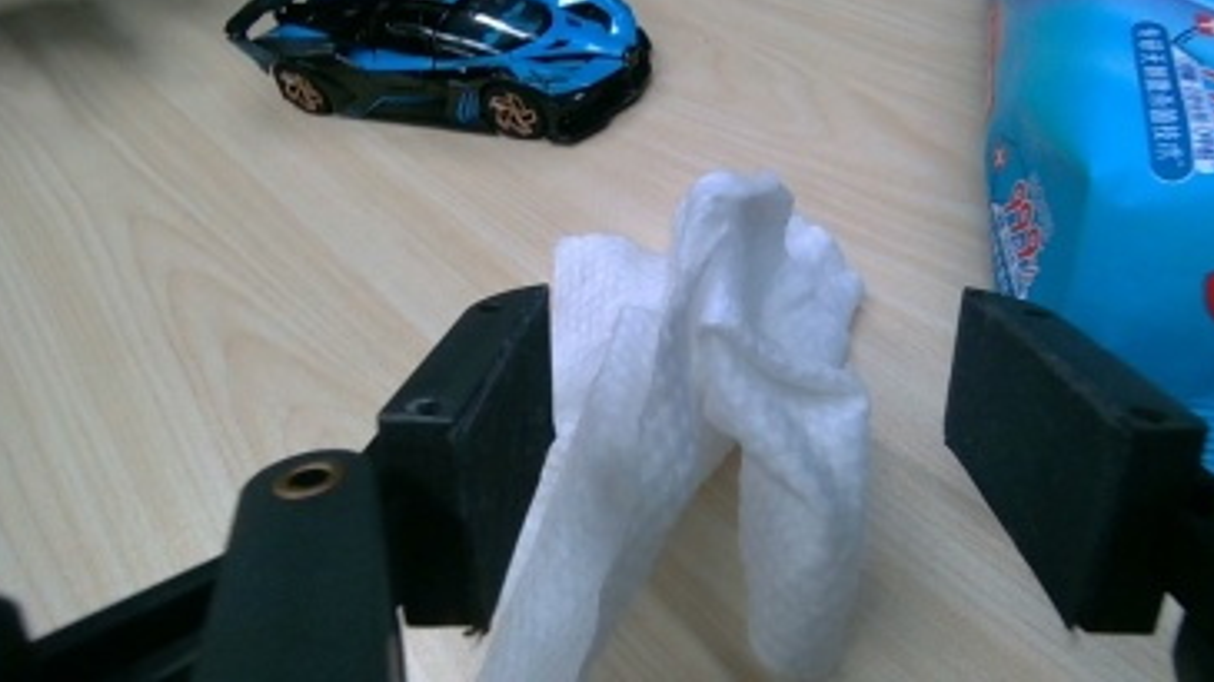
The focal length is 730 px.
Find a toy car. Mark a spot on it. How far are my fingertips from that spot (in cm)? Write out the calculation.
Where the fingertips would meet: pixel (738, 324), depth ≈ 11.2 cm
Toy car: pixel (513, 54), depth ≈ 23.9 cm
Forward = object depth - fingertip depth = 23.9 - 11.2 = 12.7 cm
Right of the fingertips ≈ -6.4 cm
Down from the fingertips ≈ -8.2 cm
Distance = √(forward² + right² + down²) = √(12.7² + (-6.4)² + (-8.2)²) = 16.4 cm
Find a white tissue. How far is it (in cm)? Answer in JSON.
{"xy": [700, 331], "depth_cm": 11.4}
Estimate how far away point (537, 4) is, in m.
0.254
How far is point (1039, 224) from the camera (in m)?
0.149
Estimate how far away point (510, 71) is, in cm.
23.1
